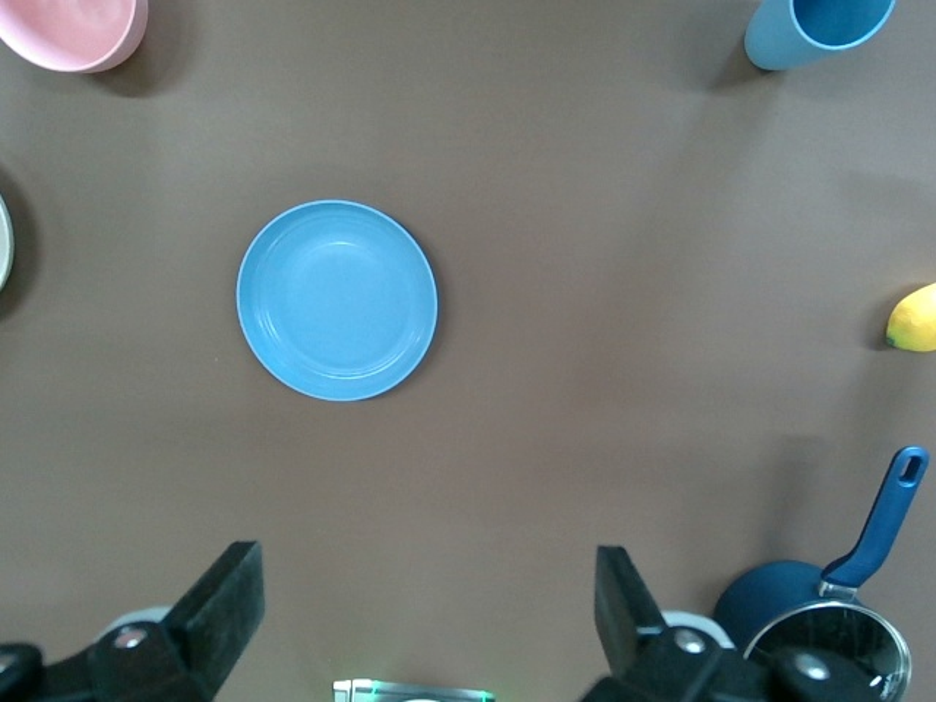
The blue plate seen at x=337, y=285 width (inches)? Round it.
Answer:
I'd put it at 8 in.
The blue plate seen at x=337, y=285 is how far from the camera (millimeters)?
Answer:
It's roughly 575 mm from the lens.
